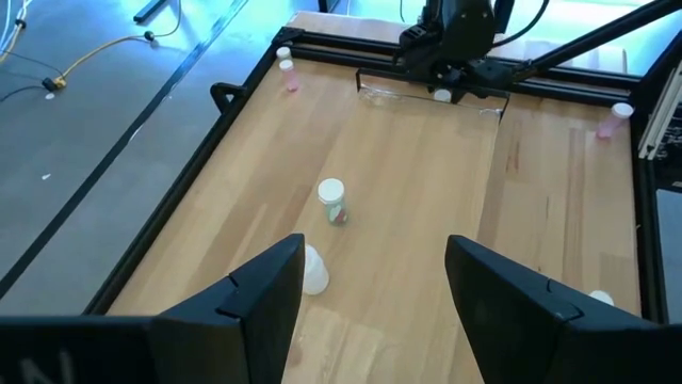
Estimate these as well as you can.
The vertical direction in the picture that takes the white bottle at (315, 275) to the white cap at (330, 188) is up.
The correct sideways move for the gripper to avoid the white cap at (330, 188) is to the right.
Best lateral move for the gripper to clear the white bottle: right.
